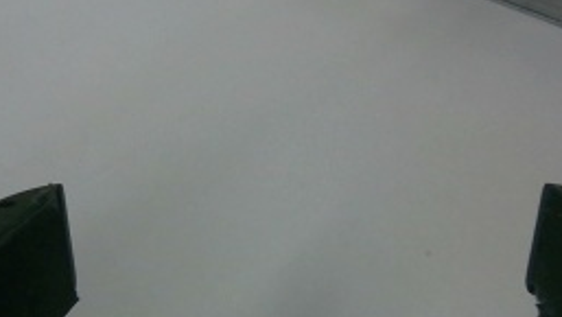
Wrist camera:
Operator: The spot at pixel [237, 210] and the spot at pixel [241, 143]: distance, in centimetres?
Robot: 4.0 centimetres
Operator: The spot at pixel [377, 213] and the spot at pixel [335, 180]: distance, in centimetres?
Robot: 2.5 centimetres
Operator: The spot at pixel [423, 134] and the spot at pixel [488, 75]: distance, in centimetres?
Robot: 7.0 centimetres
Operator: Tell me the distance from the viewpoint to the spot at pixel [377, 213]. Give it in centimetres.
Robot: 21.0 centimetres
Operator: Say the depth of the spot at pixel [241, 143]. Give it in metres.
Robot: 0.232 metres
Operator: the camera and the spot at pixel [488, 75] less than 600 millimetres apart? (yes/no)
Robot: yes
